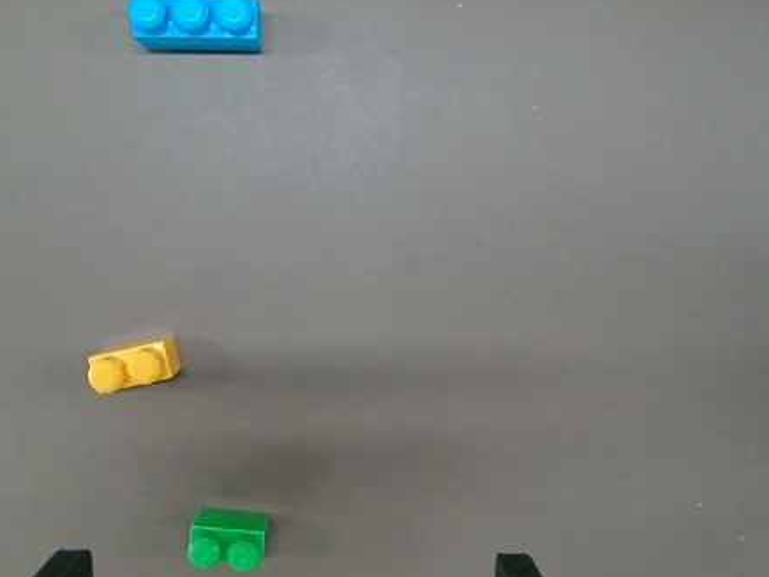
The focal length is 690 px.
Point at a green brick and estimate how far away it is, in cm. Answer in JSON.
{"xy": [231, 537], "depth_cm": 56.4}
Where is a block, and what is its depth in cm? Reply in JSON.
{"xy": [191, 20], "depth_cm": 50.1}
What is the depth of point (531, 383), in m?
0.595
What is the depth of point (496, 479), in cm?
60.7
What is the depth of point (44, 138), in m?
0.555
